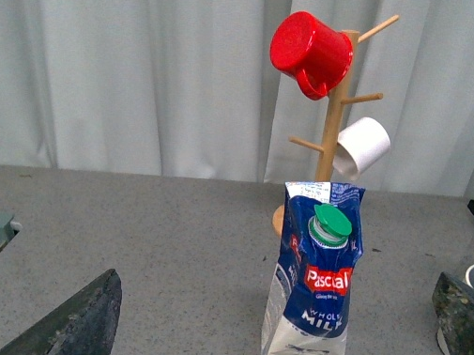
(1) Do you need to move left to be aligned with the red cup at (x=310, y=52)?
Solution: nope
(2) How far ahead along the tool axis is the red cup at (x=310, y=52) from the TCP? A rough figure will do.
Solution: Still 35 centimeters.
